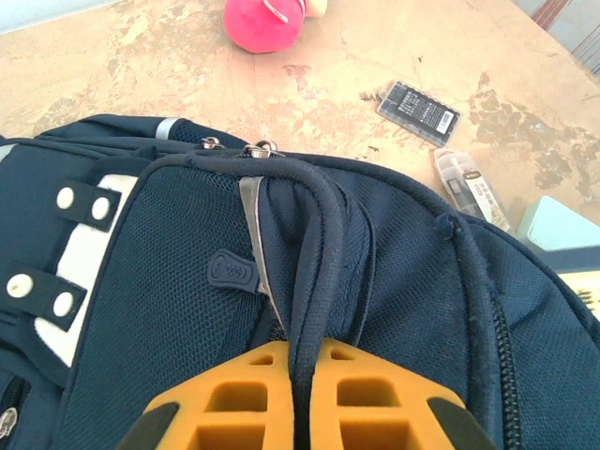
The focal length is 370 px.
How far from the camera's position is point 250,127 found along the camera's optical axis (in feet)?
1.293

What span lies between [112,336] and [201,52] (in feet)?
1.277

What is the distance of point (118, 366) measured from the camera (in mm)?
119

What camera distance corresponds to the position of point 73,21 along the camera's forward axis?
42.0cm

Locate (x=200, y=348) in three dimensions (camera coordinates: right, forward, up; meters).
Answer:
(-0.029, 0.112, -0.038)

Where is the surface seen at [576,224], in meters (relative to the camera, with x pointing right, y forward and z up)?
(0.286, 0.372, 0.000)

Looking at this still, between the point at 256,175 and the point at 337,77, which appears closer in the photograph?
the point at 256,175

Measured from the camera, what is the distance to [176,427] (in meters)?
0.057

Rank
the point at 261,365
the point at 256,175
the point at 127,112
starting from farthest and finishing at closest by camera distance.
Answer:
the point at 127,112
the point at 256,175
the point at 261,365

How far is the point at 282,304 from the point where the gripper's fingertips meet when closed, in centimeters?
1.5

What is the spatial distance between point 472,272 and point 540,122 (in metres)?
0.455

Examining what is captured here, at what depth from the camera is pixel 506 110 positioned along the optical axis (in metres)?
0.457

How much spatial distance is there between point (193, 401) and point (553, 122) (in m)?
0.548

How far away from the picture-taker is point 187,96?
40.0 centimetres

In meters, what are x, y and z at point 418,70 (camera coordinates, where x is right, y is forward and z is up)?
(0.154, 0.462, 0.195)

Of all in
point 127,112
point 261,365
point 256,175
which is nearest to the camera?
point 261,365

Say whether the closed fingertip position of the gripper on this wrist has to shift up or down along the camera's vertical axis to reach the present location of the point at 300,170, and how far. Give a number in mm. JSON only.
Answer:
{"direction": "up", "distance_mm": 49}

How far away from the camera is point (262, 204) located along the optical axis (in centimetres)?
10.4

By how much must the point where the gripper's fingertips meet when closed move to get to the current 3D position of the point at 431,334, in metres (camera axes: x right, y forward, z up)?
(0.037, 0.011, 0.003)

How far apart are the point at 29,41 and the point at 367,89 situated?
383 millimetres

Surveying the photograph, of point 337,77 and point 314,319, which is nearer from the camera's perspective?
point 314,319

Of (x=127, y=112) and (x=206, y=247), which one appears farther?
(x=127, y=112)

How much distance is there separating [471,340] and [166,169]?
0.368ft

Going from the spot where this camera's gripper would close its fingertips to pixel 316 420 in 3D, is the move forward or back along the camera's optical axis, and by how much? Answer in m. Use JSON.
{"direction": "back", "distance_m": 0.035}

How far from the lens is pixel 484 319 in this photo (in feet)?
0.333

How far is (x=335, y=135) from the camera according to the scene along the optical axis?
0.405 metres

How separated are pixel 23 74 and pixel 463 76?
1.678 ft
